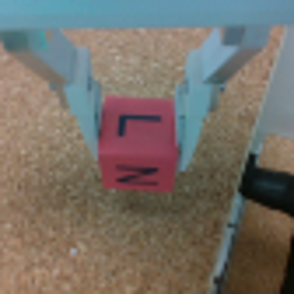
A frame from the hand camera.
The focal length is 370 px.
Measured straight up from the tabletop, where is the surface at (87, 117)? 84 millimeters
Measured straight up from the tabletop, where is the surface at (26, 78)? 0 millimeters
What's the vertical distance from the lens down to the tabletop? 209 millimeters
